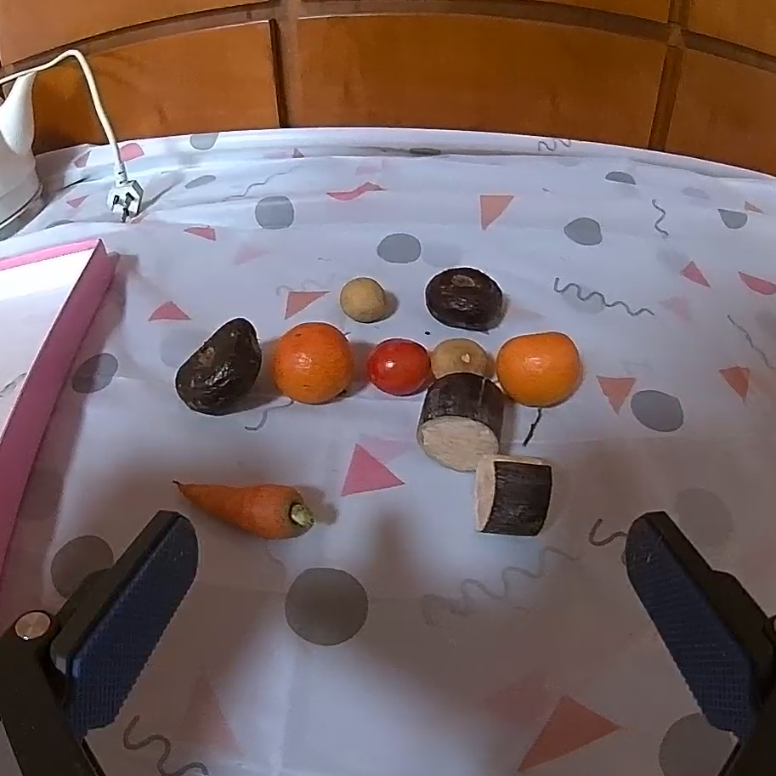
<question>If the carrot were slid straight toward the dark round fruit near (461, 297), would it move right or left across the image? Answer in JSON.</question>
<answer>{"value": "right"}</answer>
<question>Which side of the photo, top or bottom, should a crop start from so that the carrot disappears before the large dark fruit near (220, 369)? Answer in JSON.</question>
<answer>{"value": "bottom"}</answer>
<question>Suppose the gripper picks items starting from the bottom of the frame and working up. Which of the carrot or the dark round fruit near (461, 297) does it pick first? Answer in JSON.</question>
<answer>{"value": "the carrot"}</answer>
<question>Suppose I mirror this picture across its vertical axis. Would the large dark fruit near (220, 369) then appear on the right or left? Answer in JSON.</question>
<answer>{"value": "right"}</answer>
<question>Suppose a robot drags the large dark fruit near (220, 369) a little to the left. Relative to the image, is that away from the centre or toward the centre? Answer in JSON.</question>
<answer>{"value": "away from the centre"}</answer>
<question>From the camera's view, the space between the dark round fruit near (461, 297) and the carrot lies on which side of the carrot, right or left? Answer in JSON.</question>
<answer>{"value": "right"}</answer>
